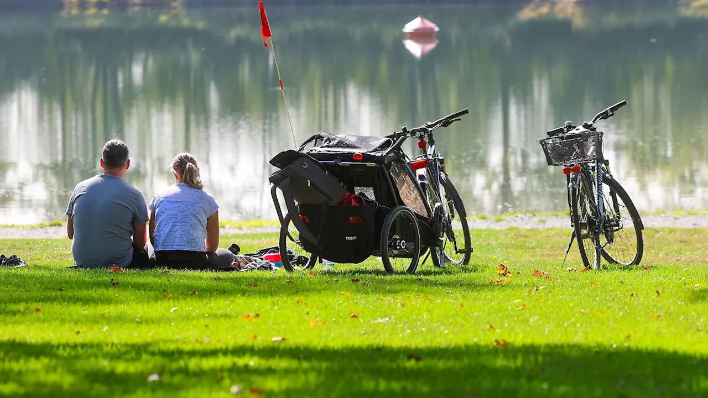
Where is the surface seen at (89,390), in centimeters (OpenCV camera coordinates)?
(-107, 78, 872)

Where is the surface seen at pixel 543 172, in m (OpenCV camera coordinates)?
(4.22, -0.58, 47.91)

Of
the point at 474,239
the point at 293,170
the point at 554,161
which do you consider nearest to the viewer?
the point at 293,170

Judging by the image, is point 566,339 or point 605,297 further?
point 605,297

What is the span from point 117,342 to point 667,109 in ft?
197

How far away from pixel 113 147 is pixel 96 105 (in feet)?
189

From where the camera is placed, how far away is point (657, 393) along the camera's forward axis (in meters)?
8.84

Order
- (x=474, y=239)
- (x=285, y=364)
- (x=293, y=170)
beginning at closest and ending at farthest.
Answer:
(x=285, y=364) < (x=293, y=170) < (x=474, y=239)

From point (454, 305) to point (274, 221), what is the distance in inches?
959

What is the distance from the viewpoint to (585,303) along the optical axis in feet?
46.6

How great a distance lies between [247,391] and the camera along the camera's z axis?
8.62 meters

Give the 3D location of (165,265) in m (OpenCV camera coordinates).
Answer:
(-1.64, 0.57, 18.70)

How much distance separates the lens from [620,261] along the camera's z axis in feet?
74.8

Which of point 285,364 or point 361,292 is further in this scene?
point 361,292

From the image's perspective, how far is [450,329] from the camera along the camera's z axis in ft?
39.4

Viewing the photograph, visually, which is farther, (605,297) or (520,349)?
(605,297)

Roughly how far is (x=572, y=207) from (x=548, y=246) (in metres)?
9.35

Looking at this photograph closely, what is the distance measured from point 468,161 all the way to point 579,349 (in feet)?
135

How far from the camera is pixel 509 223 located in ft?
115

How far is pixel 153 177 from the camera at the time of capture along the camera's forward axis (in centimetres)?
4834

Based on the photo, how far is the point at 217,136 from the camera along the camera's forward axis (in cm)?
6181

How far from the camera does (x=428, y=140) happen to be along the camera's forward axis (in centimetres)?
2059

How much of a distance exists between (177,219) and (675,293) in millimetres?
4889
